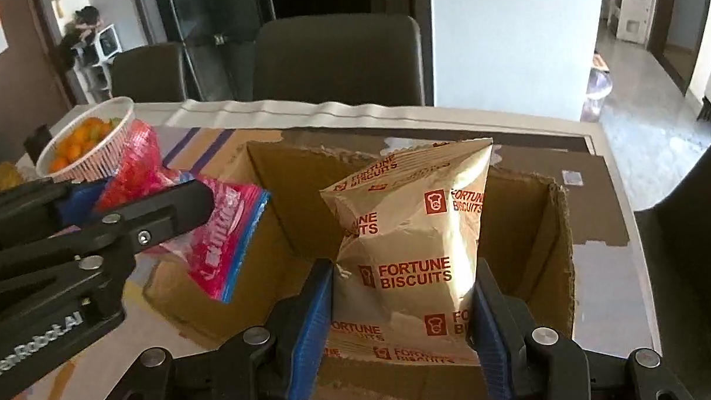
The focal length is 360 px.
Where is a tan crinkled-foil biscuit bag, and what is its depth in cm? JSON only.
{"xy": [409, 212], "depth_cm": 10.1}
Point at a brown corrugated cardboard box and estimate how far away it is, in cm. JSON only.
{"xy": [526, 243], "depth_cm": 25.2}
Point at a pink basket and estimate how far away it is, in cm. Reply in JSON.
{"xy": [102, 161], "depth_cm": 47.2}
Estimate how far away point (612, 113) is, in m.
1.847
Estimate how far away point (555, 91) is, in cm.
126.8
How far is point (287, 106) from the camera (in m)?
0.612
